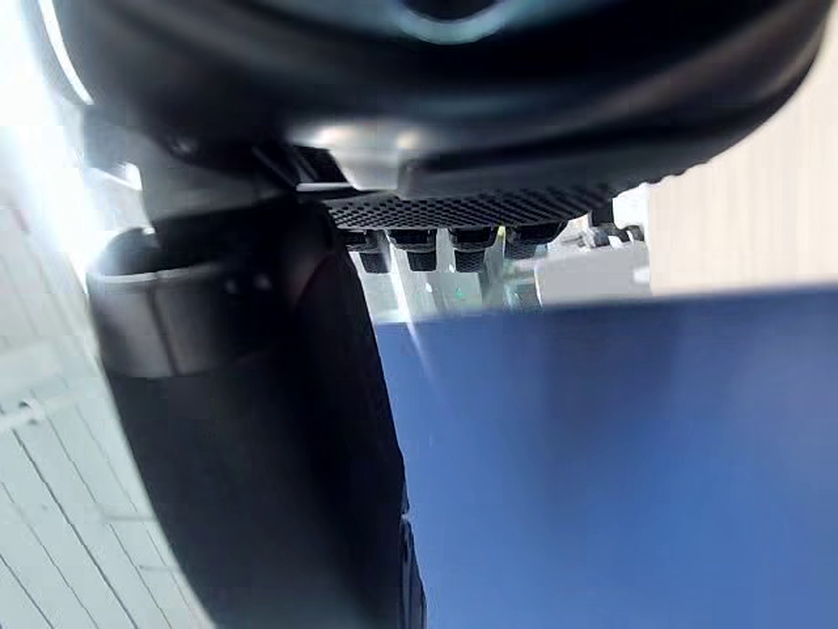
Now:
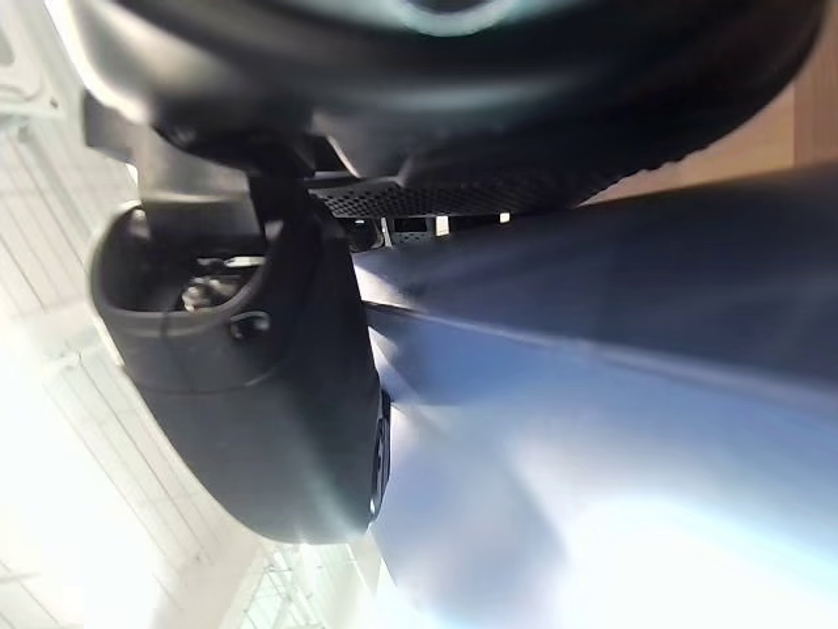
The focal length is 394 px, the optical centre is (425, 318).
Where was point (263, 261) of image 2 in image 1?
moved
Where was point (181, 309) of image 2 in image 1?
moved
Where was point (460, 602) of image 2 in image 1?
out of view
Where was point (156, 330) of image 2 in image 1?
moved
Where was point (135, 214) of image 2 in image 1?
moved
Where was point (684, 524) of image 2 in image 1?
out of view
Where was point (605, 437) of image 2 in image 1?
out of view
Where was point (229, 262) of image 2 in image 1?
moved
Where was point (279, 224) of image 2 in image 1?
moved
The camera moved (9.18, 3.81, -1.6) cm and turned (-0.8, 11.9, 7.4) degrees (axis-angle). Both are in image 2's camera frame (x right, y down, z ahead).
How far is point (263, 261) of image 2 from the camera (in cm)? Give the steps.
Same point in image 1: it moved, so can't triangulate
Estimated depth: about 4.7 cm
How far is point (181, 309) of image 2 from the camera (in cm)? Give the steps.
Same point in image 1: it moved, so can't triangulate
Estimated depth: about 4.7 cm
